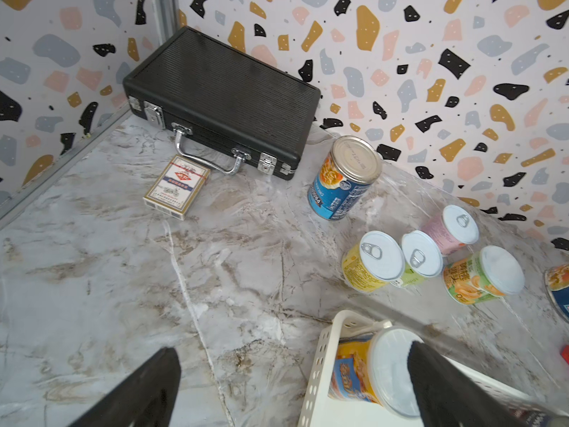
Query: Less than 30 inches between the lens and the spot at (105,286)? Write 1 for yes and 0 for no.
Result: 1
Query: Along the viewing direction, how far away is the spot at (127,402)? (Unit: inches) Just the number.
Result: 2.7
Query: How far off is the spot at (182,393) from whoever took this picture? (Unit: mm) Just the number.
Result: 269
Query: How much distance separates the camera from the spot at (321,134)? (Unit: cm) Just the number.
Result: 53.5
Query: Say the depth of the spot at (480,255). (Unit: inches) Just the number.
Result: 14.6
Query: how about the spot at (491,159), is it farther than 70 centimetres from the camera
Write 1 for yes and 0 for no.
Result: 0
